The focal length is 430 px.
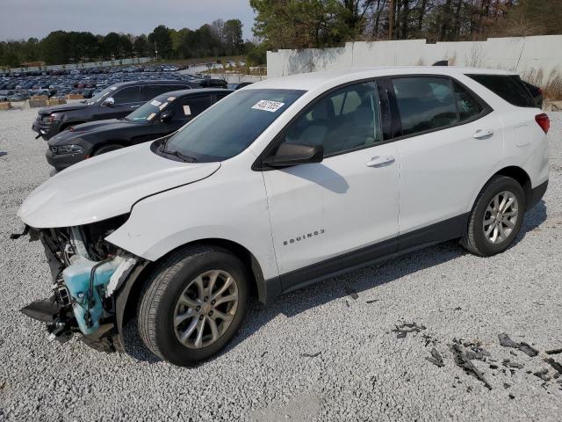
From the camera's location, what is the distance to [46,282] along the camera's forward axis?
3992 millimetres

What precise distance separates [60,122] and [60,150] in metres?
3.21

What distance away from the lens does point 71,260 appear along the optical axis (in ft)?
9.25

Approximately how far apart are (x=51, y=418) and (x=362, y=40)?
114 ft

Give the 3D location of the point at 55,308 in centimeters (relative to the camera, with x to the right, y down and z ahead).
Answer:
(-151, 65, 287)

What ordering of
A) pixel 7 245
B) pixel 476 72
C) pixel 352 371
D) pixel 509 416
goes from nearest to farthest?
pixel 509 416, pixel 352 371, pixel 476 72, pixel 7 245

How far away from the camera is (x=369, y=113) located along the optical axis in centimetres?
332

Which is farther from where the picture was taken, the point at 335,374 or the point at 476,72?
the point at 476,72

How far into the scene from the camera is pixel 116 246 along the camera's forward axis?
8.79 ft

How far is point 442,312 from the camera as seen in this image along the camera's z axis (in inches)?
129

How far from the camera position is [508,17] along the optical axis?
30516 mm

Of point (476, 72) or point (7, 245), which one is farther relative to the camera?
point (7, 245)

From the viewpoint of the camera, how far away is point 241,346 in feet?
9.90

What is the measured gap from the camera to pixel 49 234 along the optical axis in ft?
9.86

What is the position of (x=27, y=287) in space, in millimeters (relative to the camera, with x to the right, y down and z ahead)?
(-2318, 703, 3902)

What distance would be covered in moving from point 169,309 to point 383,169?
1822 mm

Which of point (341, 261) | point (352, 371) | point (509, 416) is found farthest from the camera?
point (341, 261)

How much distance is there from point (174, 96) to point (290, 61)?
93.9ft

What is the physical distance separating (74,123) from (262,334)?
8.83 m

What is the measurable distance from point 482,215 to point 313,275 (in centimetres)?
181

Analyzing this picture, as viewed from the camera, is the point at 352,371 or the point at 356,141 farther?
the point at 356,141

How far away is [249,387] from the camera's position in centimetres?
263

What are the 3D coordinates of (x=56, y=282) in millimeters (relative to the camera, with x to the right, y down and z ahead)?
(-1477, 471, 2809)
